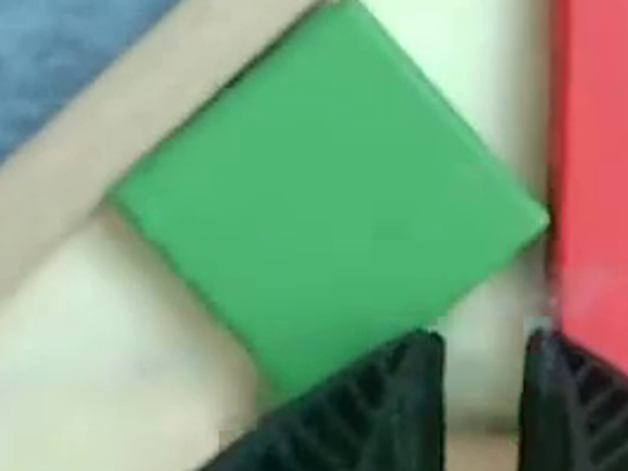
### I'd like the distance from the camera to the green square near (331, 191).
12.1 cm

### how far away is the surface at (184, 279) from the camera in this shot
12.3 cm

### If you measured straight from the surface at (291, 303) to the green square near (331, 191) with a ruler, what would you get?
1.3 cm

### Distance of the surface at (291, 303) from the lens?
12.2 cm

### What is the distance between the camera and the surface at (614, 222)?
12.2 cm

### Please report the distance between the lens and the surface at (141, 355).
13.2 cm

